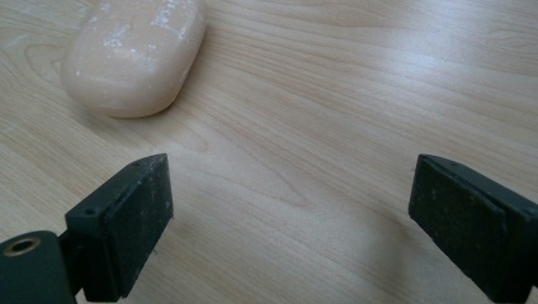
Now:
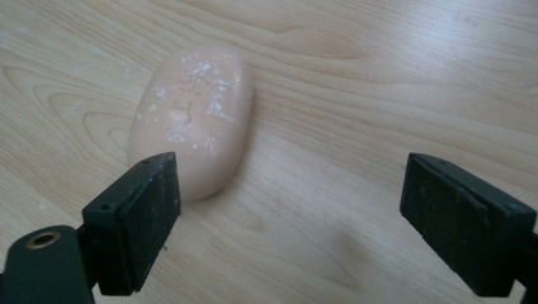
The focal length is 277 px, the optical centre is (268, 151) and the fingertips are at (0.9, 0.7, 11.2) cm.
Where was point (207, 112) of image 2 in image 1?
[152, 23]
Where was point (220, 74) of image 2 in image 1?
out of view
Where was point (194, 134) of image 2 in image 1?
[134, 41]
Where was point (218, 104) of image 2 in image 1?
[165, 18]
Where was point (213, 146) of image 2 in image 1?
[154, 53]
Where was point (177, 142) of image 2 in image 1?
[113, 46]
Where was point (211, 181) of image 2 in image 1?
[148, 88]
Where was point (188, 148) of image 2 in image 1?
[125, 52]
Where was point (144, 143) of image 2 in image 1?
[78, 48]
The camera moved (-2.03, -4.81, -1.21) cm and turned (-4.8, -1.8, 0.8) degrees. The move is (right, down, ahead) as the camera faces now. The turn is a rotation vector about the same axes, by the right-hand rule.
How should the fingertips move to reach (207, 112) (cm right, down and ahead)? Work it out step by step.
Same point in image 1: (152, 23)
Lens distortion: small
Corrected for the turn = (152, 23) rotated by (4.8, 1.8, -0.8) degrees = (155, -3)
Disparity in y = -3 − 112 = -115 px
Pixels from centre = -3 − 151 = -154 px
Depth = (focal length × move down − pixels from centre × move ahead) / disparity = (277 × (-4.81) − (-154) × (-1.21)) / (-115) = (-1332.37 − 186.34) / (-115) = -1518.71 / (-115) = 13.2 cm
Right of the camera = (x − centre x) × depth / focal length = (207 − 268) × 13.2 / 277 = -2.9 cm
Down from the camera = (y − centre y) × depth / focal length = (112 − 151) × 13.2 / 277 = -1.9 cm
From the fingertips = (right, down, depth) − fingertips = (-2.9, -1.9, 13.2) − (0.9, 0.7, 11.2) = (-3.8, -2.6, 2.0) cm
Would the fingertips close on that exact spot? no
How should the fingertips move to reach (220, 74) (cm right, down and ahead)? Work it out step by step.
Same point in image 1: out of view, so can't triangulate
Depth by eye ≈ 14.2 cm
Right of the camera = (x − centre x) × depth / focal length = (220 − 268) × 14.2 / 277 = -2.5 cm
Down from the camera = (y − centre y) × depth / focal length = (74 − 151) × 14.2 / 277 = -3.9 cm
From the fingertips = (right, down, depth) − fingertips = (-2.5, -3.9, 14.2) − (0.9, 0.7, 11.2) = (-3.4, -4.6, 3.0) cm
Would the fingertips close on that exact spot? no
